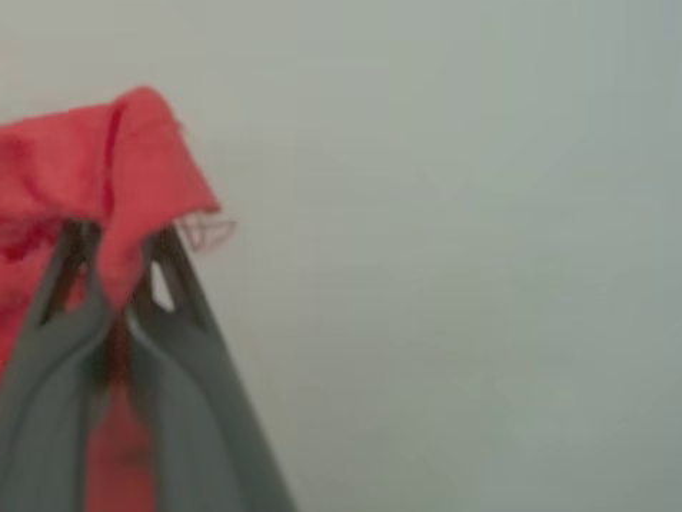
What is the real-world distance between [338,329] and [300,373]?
2.9 centimetres

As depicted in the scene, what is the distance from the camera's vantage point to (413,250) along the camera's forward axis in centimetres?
29.4

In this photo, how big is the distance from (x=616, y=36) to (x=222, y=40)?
126 mm

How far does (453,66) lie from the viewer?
252 millimetres

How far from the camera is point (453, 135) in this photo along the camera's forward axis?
26.7 centimetres

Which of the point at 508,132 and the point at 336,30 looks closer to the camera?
the point at 336,30

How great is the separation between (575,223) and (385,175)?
0.243 feet

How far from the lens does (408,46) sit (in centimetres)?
24.5

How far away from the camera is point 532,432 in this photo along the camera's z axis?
0.362 m

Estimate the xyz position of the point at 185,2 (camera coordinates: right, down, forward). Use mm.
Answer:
(-48, -83, 221)

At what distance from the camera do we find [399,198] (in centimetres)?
27.9

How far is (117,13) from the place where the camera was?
8.62 inches

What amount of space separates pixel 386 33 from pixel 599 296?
5.65 inches

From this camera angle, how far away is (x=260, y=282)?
11.53 inches

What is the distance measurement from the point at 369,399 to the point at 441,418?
0.112 ft

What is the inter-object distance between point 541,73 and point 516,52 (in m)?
0.012

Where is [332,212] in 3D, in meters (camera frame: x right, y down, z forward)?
(-0.004, -0.017, 0.278)

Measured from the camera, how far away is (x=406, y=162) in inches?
10.65

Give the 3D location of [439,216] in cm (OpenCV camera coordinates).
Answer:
(3.5, -1.5, 28.6)
